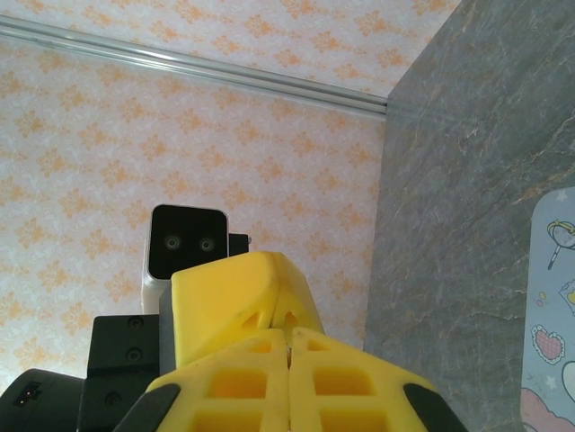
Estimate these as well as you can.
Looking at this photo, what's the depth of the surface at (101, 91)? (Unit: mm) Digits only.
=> 725
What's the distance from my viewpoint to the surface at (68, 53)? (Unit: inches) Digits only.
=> 28.7
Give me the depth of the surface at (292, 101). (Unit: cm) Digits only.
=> 77.9
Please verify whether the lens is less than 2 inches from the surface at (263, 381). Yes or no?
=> no
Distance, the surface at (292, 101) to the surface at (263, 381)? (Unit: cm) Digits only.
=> 76.3
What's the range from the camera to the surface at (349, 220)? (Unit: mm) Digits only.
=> 752
